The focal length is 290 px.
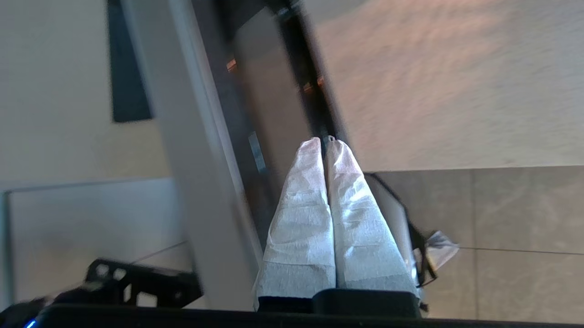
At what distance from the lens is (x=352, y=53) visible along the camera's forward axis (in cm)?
36.7

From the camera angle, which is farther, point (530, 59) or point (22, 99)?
point (22, 99)

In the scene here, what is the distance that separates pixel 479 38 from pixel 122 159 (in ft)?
1.840

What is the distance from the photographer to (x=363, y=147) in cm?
36.8

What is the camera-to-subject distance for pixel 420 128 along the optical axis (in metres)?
0.345

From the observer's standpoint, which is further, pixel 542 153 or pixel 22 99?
pixel 22 99

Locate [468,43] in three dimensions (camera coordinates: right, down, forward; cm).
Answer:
(19.6, -13.7, 32.5)

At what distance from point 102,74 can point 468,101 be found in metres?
0.589

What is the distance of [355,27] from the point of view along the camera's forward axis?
364 mm

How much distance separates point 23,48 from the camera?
615mm

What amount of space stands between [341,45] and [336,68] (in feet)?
0.094

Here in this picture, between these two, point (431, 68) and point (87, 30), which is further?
point (87, 30)

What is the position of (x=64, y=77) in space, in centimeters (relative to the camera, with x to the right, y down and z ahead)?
(-45.1, -17.5, 57.1)

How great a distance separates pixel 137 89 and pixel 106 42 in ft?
0.387

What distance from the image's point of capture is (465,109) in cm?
32.9

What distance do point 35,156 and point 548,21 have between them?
88.2 cm

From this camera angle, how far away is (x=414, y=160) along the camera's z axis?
1.145 feet

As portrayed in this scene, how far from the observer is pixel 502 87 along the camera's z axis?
31.7 centimetres

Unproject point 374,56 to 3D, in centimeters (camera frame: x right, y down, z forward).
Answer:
(9.9, -13.4, 35.8)

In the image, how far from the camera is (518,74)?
312 millimetres
